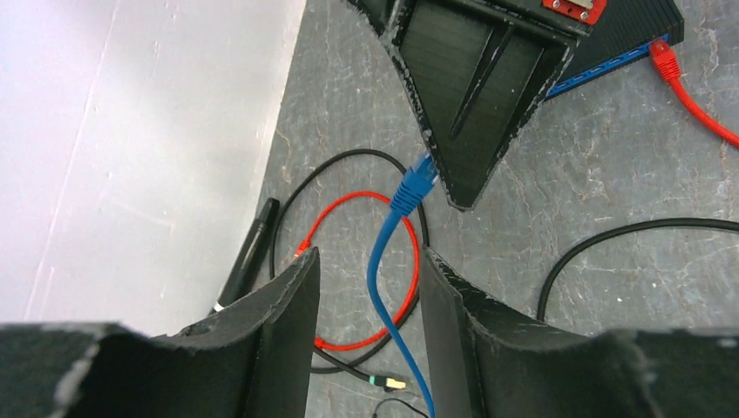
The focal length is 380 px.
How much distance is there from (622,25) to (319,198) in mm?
371

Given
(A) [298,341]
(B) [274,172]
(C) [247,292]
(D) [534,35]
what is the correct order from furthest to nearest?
(B) [274,172]
(C) [247,292]
(D) [534,35]
(A) [298,341]

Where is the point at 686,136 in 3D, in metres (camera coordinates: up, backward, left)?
(0.058, -0.290, -0.241)

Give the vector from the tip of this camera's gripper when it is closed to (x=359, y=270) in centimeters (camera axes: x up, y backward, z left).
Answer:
(-5.2, -29.7, 1.7)

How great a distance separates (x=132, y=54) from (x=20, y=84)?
116mm

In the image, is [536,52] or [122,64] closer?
[536,52]

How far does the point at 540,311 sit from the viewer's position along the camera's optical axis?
32.0 centimetres

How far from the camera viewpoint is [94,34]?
1.395ft

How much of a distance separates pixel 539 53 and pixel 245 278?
486mm

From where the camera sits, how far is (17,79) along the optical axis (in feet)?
1.243

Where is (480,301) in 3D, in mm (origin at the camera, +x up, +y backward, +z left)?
(-22, -92, -26)

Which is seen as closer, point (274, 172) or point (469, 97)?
point (469, 97)

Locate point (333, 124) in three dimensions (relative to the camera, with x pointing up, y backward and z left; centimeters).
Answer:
(11.9, -52.5, 5.9)

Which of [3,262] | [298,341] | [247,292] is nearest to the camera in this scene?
[298,341]

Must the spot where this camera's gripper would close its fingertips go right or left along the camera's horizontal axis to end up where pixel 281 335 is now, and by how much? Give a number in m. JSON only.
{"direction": "left", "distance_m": 0.018}

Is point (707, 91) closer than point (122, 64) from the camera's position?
Yes

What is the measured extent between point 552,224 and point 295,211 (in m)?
0.336

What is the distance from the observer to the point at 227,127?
0.563m

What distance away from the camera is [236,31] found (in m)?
0.562

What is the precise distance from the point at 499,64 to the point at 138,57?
486 millimetres

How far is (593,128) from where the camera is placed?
329 mm

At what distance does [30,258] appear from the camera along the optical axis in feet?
1.296

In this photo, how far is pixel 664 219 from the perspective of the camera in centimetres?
28.1

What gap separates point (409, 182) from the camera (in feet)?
0.590

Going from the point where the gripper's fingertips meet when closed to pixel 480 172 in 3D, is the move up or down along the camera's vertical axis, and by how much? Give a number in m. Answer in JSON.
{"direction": "up", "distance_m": 0.035}

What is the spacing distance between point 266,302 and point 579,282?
0.297m

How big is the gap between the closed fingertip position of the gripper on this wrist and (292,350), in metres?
0.062
